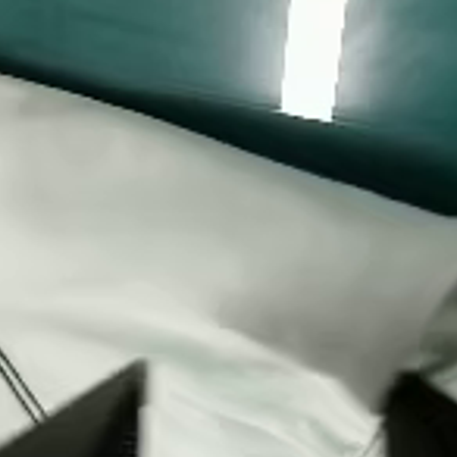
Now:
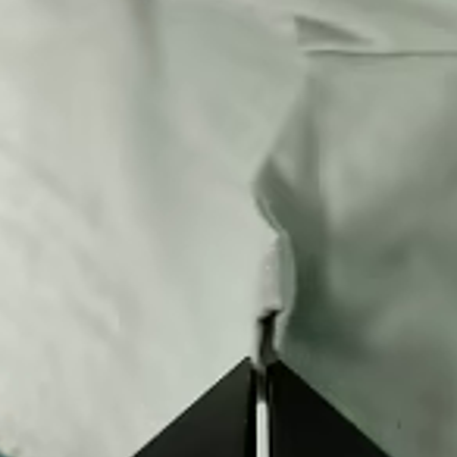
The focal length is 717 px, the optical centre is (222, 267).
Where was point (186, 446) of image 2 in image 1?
on the gripper
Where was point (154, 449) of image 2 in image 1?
on the gripper
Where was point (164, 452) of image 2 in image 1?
on the gripper
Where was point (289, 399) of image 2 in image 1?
on the gripper
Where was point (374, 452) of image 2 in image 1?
on the gripper
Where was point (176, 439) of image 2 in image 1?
on the gripper
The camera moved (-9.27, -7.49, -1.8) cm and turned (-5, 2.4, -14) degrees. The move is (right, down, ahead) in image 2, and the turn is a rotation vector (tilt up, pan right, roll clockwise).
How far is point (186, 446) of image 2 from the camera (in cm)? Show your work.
In image 1: it moves with the camera, so can't triangulate
Depth by eye ≈ 11.9 cm
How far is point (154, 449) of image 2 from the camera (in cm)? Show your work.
In image 1: it moves with the camera, so can't triangulate
Depth by eye ≈ 11.9 cm
